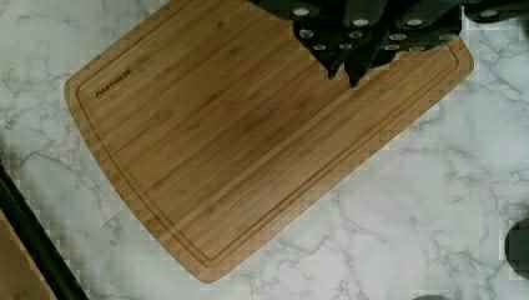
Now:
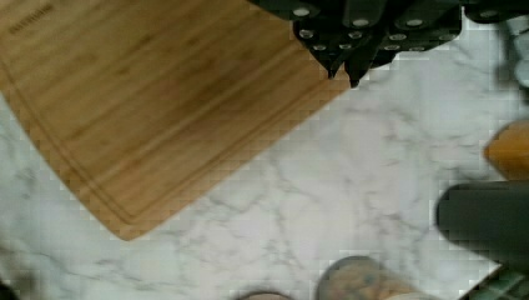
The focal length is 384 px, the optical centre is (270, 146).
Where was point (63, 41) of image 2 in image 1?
[143, 102]
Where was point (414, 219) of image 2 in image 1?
[485, 256]
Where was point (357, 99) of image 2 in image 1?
[413, 139]
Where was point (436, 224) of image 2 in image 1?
[506, 259]
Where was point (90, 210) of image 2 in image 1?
[171, 253]
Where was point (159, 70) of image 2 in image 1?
[228, 122]
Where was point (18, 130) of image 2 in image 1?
[103, 183]
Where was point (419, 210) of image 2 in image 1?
[488, 246]
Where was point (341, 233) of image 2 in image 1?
[410, 272]
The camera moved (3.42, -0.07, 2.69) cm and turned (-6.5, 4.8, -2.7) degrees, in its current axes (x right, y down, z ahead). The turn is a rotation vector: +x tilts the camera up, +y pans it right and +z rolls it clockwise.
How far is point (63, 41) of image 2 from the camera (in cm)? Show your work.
Same point in image 1: (143, 102)
Lens distortion: small
With the camera's turn undone = (143, 102) rotated by (6.5, -4.8, 2.7) degrees = (106, 48)
Shift in x = 106 - 63 = 43 px
Pixels from centre = 106 - 270 = -164 px
Depth = (focal length · move right - pixels from centre · move ahead) / shift = (384 · 3.42 - (-164) · 2.69) / 43 = (1313.28 - (-441.16)) / 43 = 1754.44 / 43 = 40.8 cm
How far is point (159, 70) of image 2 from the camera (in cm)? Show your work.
Same point in image 1: (228, 122)
Lens distortion: small
With the camera's turn undone = (228, 122) rotated by (6.5, -4.8, 2.7) degrees = (196, 74)
Shift in x = 196 - 159 = 37 px
Pixels from centre = 196 - 270 = -74 px
Depth = (focal length · move right - pixels from centre · move ahead) / shift = (384 · 3.42 - (-74) · 2.69) / 37 = (1313.28 - (-199.06)) / 37 = 1512.34 / 37 = 40.9 cm
